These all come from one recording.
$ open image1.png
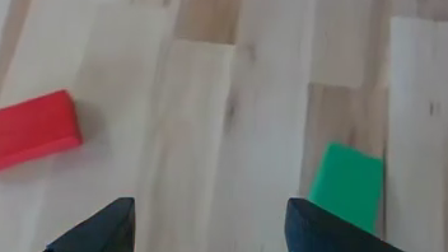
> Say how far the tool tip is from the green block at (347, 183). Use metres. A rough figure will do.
0.12 metres
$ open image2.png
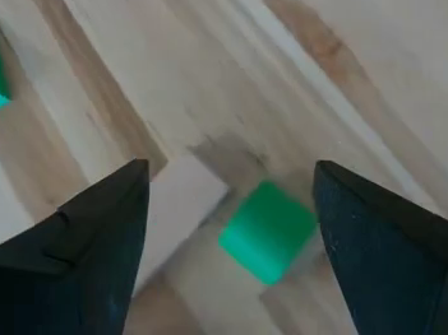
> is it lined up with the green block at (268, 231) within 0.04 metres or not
no
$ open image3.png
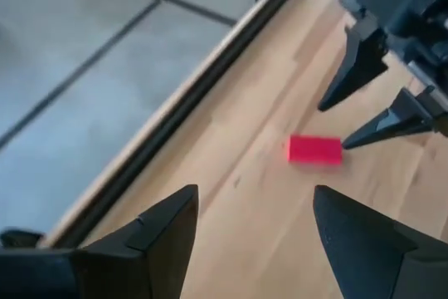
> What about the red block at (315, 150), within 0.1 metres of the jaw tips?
no
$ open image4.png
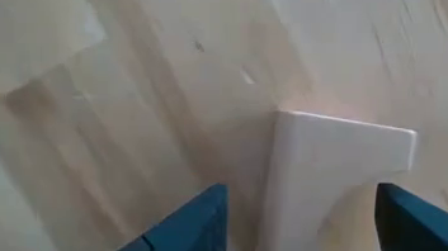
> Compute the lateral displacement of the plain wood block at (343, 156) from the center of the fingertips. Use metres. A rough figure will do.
right 0.01 metres
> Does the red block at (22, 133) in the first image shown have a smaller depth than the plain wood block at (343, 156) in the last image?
no
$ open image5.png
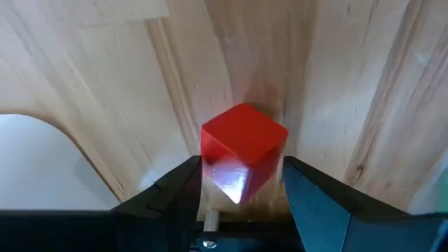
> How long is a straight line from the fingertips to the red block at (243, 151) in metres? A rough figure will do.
0.02 metres
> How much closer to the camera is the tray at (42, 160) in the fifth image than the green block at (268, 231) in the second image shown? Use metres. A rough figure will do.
0.05 metres
